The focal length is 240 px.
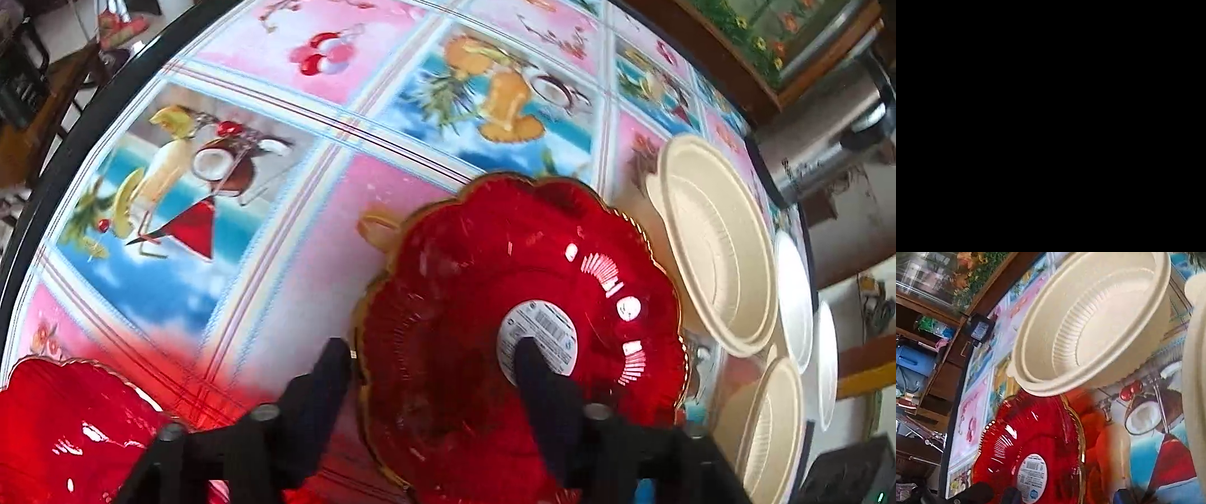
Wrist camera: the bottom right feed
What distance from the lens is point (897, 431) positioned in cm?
345.3

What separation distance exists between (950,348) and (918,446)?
262.6 cm

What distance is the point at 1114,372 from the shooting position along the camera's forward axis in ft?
0.448

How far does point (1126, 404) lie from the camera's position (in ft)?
0.471

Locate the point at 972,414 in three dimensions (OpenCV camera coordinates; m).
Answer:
(-0.130, 0.057, 0.373)

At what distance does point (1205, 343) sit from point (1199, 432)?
32 millimetres

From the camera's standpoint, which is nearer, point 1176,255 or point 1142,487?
point 1142,487

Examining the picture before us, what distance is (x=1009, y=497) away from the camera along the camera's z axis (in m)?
0.097

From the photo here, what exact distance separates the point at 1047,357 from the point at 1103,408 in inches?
2.65

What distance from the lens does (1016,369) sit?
0.599 feet

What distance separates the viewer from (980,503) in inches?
6.16

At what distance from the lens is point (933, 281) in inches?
47.95

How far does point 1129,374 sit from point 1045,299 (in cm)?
11.1

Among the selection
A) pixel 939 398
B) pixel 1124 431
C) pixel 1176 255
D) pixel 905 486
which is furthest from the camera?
pixel 905 486

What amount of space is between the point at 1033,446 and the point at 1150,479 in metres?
0.113

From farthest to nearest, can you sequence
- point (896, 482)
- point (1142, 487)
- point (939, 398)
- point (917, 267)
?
1. point (896, 482)
2. point (939, 398)
3. point (917, 267)
4. point (1142, 487)

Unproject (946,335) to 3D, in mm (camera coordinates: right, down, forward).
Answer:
(-664, -300, 1393)

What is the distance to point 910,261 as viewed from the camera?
108.0 centimetres

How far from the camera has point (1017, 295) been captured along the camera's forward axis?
473 millimetres

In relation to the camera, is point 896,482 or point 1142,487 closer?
point 1142,487

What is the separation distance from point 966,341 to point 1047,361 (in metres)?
1.372

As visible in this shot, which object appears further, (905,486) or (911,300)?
(905,486)

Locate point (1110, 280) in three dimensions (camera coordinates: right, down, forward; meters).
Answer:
(0.052, -0.093, 0.201)
